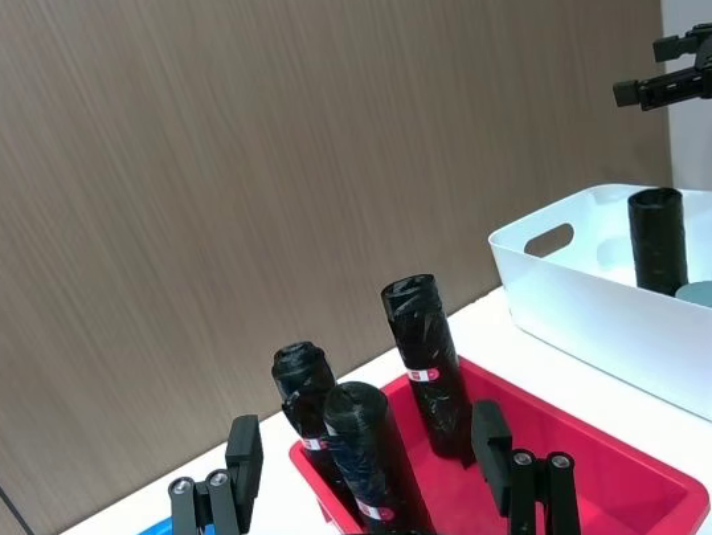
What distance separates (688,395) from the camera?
1.391 feet

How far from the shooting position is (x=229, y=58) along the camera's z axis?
50.5 centimetres

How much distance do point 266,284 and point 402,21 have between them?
33.3cm

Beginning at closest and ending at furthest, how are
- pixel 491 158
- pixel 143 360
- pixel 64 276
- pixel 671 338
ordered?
pixel 671 338 < pixel 64 276 < pixel 143 360 < pixel 491 158

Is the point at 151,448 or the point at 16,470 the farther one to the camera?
the point at 151,448

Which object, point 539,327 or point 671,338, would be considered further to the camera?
point 539,327

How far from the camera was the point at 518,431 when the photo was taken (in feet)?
1.408

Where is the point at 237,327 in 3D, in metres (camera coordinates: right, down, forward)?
(-0.129, 0.065, 0.566)

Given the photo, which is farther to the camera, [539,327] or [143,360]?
[539,327]

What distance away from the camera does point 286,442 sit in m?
0.559

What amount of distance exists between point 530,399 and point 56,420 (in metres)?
0.436

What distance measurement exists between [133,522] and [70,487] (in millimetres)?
73

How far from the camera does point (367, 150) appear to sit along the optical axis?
596mm

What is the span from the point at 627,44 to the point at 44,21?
0.745 metres

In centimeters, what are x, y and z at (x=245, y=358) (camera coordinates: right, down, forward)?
(-12.2, 10.0, 57.8)

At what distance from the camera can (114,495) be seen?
1.776 feet

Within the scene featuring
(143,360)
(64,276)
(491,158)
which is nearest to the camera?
(64,276)

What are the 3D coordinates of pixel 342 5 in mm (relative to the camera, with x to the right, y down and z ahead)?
(-15, -279, 546)

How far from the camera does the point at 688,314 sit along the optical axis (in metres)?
0.383

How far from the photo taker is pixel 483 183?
2.250 feet

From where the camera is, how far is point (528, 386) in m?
0.528

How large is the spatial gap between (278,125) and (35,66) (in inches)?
8.80

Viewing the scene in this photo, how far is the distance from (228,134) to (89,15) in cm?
15.6
